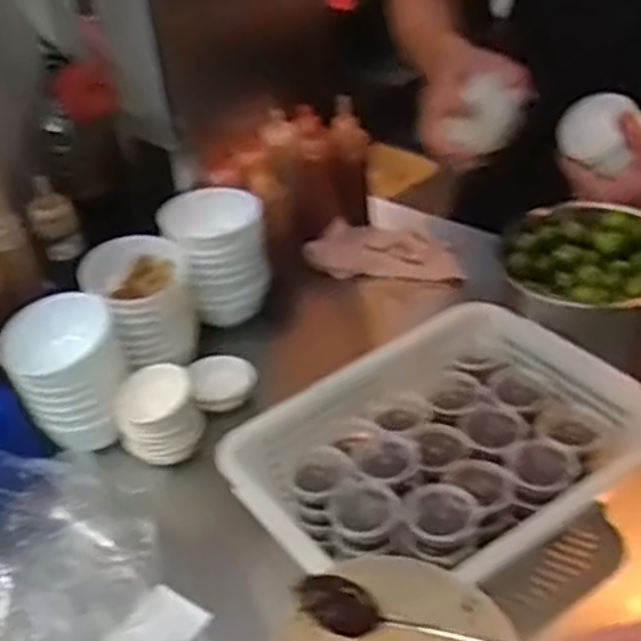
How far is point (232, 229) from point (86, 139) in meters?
0.207

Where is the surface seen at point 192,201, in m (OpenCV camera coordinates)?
(-0.135, -0.124, 0.913)

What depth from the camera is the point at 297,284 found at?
105.8 cm

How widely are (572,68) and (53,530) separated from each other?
769 mm

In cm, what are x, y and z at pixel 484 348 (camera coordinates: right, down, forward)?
(15.1, 2.8, 83.4)

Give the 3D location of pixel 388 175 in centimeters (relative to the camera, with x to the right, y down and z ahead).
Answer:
(20.5, -44.7, 278.4)

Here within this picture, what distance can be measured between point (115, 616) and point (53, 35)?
69.4 cm

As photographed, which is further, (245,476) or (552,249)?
(552,249)

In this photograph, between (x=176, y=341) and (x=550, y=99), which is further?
(x=550, y=99)

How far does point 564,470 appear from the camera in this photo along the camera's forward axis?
714mm

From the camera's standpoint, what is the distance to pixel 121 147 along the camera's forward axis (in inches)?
38.55

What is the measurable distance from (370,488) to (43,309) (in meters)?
0.372

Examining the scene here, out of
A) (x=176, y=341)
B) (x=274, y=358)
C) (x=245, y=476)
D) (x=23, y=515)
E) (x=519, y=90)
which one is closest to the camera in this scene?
(x=245, y=476)

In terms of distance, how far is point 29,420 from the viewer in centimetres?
81.8

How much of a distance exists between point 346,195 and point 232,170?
16.8 cm

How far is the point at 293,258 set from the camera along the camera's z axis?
1.047m

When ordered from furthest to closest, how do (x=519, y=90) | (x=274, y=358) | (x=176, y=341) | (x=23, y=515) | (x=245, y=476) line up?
(x=274, y=358) → (x=176, y=341) → (x=519, y=90) → (x=23, y=515) → (x=245, y=476)

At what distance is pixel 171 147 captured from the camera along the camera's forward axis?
0.978 meters

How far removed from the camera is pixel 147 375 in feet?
2.683

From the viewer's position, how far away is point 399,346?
0.797 meters

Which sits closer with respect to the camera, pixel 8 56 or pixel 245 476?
pixel 245 476

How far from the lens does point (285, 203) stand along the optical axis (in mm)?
1013

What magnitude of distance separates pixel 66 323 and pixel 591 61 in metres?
0.654
